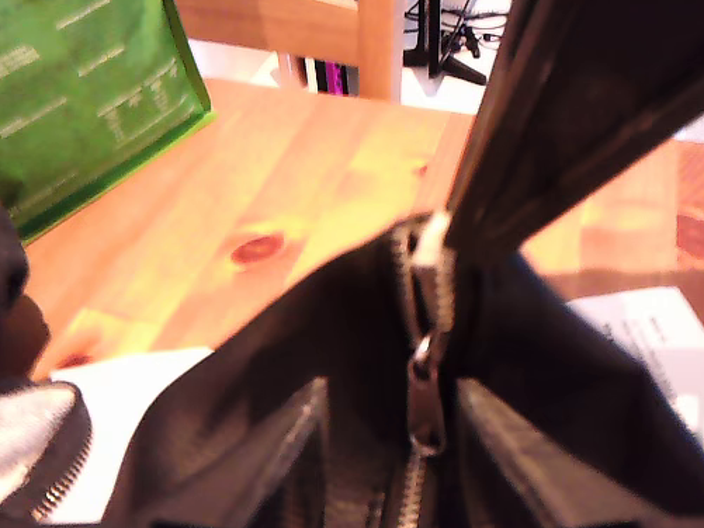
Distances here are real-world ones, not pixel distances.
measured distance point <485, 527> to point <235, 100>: 0.402 meters
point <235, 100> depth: 0.458 meters
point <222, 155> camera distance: 0.416 meters
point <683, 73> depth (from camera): 0.102 meters
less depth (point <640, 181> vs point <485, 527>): Point <485, 527>
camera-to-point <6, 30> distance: 0.308 meters
